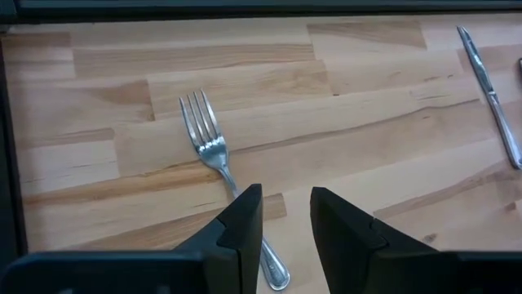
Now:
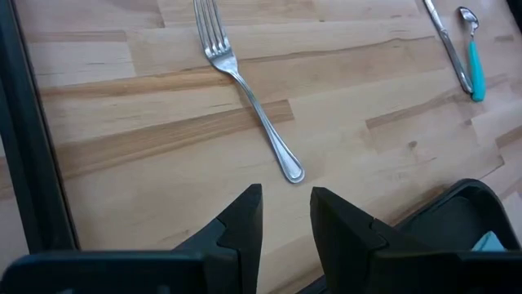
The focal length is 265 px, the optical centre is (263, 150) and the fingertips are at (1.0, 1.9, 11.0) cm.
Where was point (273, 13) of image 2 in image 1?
[278, 91]
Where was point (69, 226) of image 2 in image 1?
out of view
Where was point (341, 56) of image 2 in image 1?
[353, 136]
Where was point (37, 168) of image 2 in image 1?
out of view
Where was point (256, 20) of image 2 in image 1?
[257, 101]
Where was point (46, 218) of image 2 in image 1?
out of view
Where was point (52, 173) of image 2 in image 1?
out of view
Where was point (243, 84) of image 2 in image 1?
[232, 179]
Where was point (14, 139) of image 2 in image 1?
out of view
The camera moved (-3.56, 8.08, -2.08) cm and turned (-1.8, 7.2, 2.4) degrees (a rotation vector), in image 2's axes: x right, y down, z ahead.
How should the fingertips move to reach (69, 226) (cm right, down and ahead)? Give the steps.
In image 1: out of view, so can't triangulate
Depth by eye ≈ 17.0 cm
Right of the camera ≈ -12.6 cm
Down from the camera ≈ 4.9 cm
Offset = (right, down, depth) - fingertips = (-12.6, 4.9, 17.0) - (1.0, 1.9, 11.0) = (-13.6, 3.0, 6.0) cm
Would the fingertips close on that exact spot? no
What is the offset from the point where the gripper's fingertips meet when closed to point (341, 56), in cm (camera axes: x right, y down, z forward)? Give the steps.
In image 1: (353, 136)
Lens distortion: small
Without the rotation = (353, 136) rotated by (1.8, -7.2, -2.4) degrees = (317, 125)
Parallax in y = 125 - 56 = 69 px
Pixels from centre = 125 - 150 = -25 px
Depth = (focal length · move down - pixels from centre · move ahead) / parallax = (265 · 8.08 - (-25) · (-2.08)) / 69 = (2141.2 - 52) / 69 = 2089.2 / 69 = 30.3 cm
Right of the camera = (x - centre x) · depth / focal length = (341 - 263) · 30.3 / 265 = 8.9 cm
Down from the camera = (y - centre y) · depth / focal length = (56 - 150) · 30.3 / 265 = -10.7 cm
Offset = (right, down, depth) - fingertips = (8.9, -10.7, 30.3) - (1.0, 1.9, 11.0) = (7.9, -12.6, 19.3) cm
Would the fingertips close on that exact spot? no
